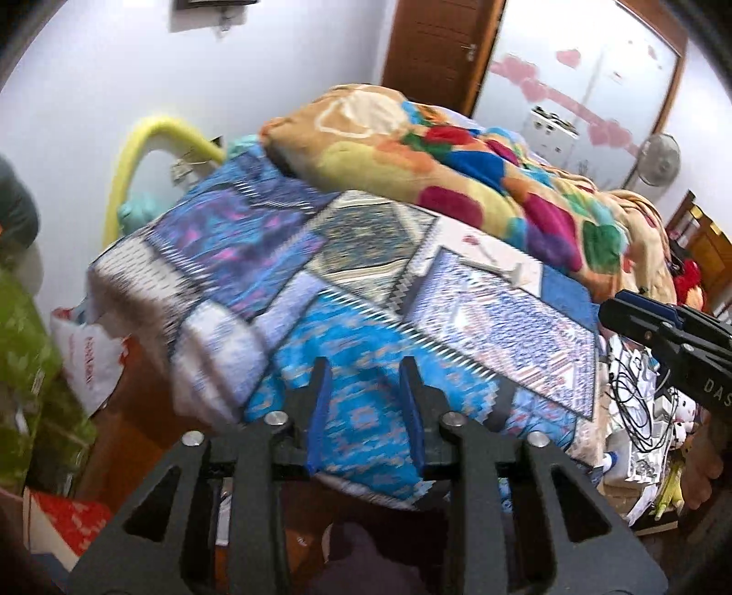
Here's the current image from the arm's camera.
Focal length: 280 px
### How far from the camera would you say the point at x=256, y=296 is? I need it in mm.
The point at x=256, y=296 sits about 331 millimeters away.

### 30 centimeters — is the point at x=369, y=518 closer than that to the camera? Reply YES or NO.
NO

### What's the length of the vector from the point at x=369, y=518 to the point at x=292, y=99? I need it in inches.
Close to 79.4 inches.

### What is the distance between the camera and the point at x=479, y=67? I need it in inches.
Roughly 54.7 inches from the viewpoint.

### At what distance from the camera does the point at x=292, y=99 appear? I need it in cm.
I'd say 138.9 centimeters.

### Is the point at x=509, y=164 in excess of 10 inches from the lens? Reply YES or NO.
YES

